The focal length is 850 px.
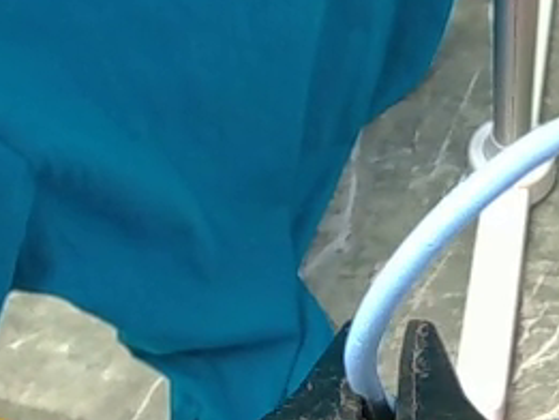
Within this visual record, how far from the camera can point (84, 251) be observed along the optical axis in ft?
1.23

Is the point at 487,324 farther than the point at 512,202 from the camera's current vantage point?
No

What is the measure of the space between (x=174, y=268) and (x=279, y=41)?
13.5 cm

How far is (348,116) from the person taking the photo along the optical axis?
0.57m

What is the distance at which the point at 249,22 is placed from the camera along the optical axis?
438mm

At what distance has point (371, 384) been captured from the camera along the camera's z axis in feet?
0.37

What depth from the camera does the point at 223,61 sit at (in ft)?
1.42

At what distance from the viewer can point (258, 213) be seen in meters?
0.50

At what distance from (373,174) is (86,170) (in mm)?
265

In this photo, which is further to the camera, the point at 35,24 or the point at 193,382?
the point at 193,382

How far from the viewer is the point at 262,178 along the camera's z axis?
49.8 centimetres

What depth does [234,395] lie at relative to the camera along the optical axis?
18.86 inches

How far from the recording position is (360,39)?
54.5 cm

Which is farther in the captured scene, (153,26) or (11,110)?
(153,26)

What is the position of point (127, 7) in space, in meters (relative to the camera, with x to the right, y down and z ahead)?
(-0.061, -0.083, 0.365)

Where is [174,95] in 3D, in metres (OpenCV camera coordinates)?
(-0.048, -0.053, 0.410)

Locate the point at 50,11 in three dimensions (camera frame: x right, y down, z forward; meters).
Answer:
(-0.083, -0.073, 0.330)

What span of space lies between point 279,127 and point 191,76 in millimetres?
88

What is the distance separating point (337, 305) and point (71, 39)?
0.834 feet

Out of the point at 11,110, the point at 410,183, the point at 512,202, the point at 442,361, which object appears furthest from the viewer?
the point at 410,183

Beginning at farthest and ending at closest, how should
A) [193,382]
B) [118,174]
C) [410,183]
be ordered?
[410,183]
[193,382]
[118,174]

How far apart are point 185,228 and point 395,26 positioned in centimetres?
23.3

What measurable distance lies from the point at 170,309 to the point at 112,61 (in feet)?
0.42
